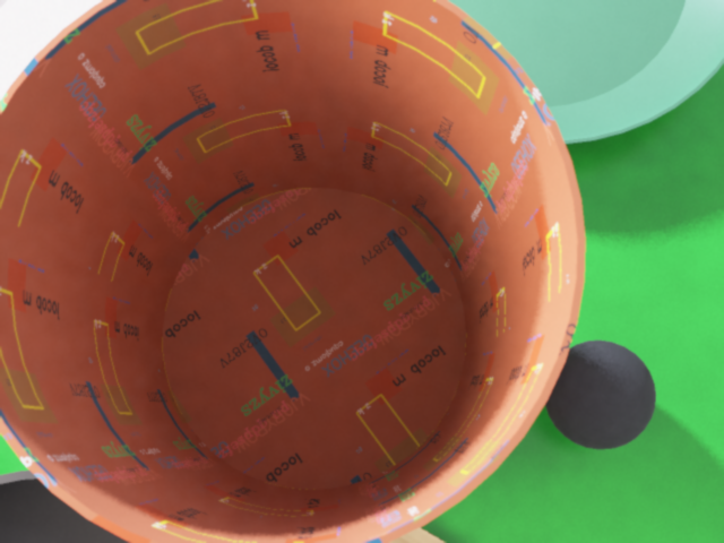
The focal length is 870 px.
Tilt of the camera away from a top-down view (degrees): 12
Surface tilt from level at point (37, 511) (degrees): 47
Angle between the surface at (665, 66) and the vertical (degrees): 57
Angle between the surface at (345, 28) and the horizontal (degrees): 88
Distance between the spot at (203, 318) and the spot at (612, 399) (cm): 15.7
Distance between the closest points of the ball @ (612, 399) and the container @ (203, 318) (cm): 2.6
